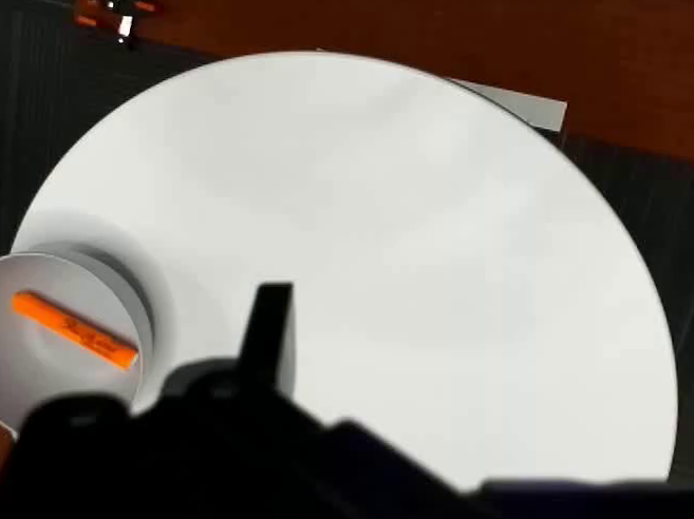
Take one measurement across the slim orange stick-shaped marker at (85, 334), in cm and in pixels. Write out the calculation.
Actual size ≈ 12.4 cm
Edges: (12, 295), (135, 361)
Apparent size = √((135 − 12)² + (361 − 295)²) = 140 px
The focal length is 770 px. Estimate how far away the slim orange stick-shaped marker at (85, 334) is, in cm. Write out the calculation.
Distance from the camera = focal length × actual size / apparent size = 770 × 12.4 / 140 = 68.2 cm
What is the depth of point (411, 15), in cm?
138.3
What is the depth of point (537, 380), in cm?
64.5
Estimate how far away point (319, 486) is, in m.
0.087
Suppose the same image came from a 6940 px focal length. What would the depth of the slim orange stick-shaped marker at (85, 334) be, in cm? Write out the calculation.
Distance from the camera = focal length × actual size / apparent size = 6940 × 12.4 / 140 = 614.7 cm
